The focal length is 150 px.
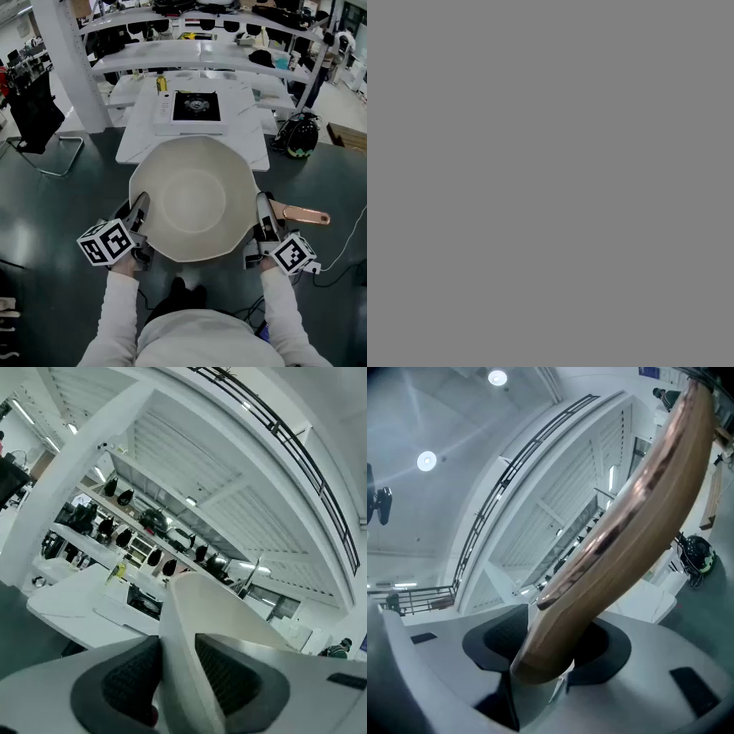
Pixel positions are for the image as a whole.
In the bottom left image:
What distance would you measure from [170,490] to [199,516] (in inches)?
14.37

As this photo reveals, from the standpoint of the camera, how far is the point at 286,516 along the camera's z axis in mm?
1952

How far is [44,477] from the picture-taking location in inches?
38.23

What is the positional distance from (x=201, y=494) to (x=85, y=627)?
331.6 cm

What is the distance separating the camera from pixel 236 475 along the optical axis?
219.8cm

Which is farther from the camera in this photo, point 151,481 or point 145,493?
point 145,493

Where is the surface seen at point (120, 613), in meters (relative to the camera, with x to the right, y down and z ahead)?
(-0.227, 0.227, 0.500)

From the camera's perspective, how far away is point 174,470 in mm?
3020

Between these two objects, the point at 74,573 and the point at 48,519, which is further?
the point at 74,573

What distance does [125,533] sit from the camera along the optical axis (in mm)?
1854

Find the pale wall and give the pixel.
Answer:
(193,639)

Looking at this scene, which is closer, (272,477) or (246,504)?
(272,477)

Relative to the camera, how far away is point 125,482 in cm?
184.4

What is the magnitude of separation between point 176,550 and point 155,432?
2175 mm

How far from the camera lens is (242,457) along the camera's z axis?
153.4 cm

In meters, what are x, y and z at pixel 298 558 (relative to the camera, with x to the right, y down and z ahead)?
(2.413, 0.133, 2.837)

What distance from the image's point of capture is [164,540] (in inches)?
58.85

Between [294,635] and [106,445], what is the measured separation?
17.152 feet
